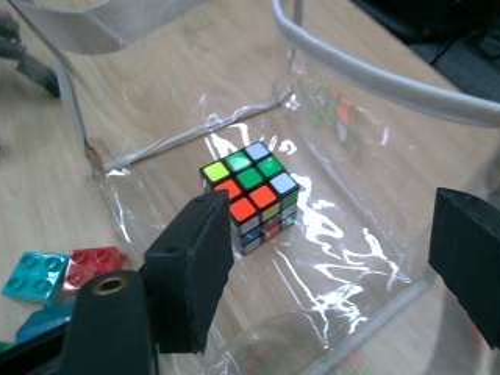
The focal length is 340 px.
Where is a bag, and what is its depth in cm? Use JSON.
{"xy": [182, 91], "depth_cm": 37.1}
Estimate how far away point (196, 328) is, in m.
0.068
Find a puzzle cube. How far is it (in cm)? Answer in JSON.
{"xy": [249, 174], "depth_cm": 25.2}
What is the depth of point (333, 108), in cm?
38.0
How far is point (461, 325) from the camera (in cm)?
26.5
